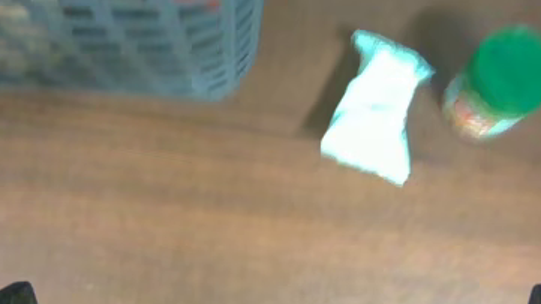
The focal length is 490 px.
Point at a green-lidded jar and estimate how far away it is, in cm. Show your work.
Location: (508, 80)
Endpoints: (474, 56), (531, 113)
Apparent span = sqrt((531 - 474)**2 + (113 - 56)**2) = 81 px
Actual span ~ 6.0 cm
Depth = focal length * actual span / apparent span = 490 * 6.0 / 81 = 36.3 cm
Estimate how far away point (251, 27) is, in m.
0.34
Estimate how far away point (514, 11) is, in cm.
48.1
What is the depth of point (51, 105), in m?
0.44
